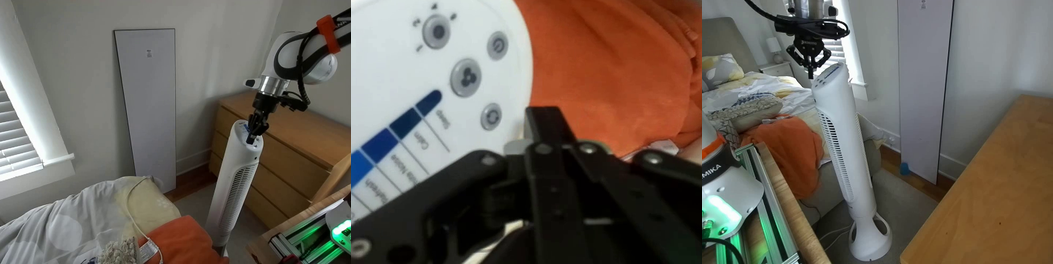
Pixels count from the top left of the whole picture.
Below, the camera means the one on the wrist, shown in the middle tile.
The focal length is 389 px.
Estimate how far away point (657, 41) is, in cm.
49.7
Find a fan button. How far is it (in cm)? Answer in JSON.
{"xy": [466, 78], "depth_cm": 15.9}
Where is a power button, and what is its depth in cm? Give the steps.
Position in the image: (498, 45)
Edges: (497, 31), (497, 60)
Apparent size = 60 - 31 = 29 px
Real size ≈ 1.2 cm
Distance from the camera = focal length * real size / apparent size = 389 * 1.2 / 29 = 16.1 cm
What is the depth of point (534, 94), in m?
0.519
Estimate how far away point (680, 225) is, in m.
0.085
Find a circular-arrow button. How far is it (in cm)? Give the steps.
Position in the image: (491, 117)
Edges: (487, 130), (494, 103)
Apparent size = sqrt((494 - 487)^2 + (130 - 103)^2) = 28 px
Real size ≈ 1.2 cm
Distance from the camera = focal length * real size / apparent size = 389 * 1.2 / 28 = 16.7 cm
